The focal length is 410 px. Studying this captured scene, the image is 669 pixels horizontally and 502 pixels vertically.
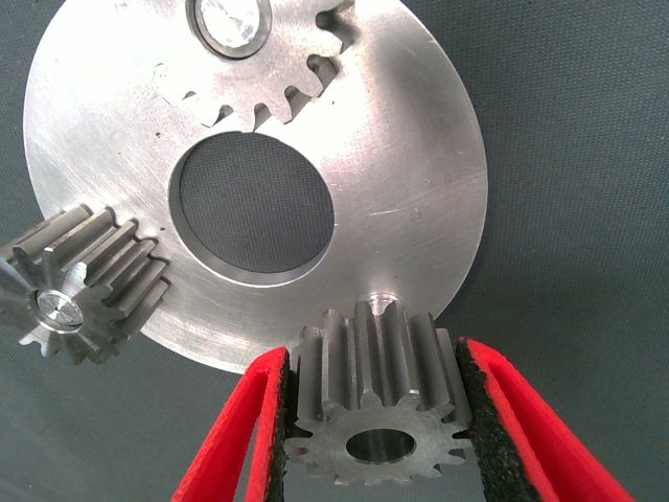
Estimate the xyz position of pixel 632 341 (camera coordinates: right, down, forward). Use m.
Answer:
(0.104, 0.029, 0.140)

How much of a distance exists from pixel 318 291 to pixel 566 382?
0.335ft

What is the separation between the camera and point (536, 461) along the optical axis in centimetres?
6.3

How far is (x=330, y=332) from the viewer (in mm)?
92

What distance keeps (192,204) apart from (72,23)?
52mm

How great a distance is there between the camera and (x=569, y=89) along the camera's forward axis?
0.098 metres

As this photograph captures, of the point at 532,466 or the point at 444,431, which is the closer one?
the point at 532,466

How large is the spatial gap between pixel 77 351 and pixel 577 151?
14.6 cm

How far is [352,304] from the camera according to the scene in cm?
13.0

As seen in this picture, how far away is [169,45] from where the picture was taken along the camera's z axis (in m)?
0.076

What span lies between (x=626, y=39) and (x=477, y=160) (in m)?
0.042

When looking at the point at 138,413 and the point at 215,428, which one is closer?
the point at 215,428

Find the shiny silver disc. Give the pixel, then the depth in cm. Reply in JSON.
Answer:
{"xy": [417, 157], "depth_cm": 10.6}

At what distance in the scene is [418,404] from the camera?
79 millimetres

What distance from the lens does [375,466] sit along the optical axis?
0.093 m

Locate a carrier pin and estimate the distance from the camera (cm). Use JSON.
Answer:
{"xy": [54, 306], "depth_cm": 10.5}

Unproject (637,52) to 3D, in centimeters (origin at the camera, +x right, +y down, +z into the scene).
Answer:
(7.1, -4.8, 9.4)

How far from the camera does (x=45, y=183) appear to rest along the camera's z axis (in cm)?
11.4

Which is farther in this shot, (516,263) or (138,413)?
(138,413)
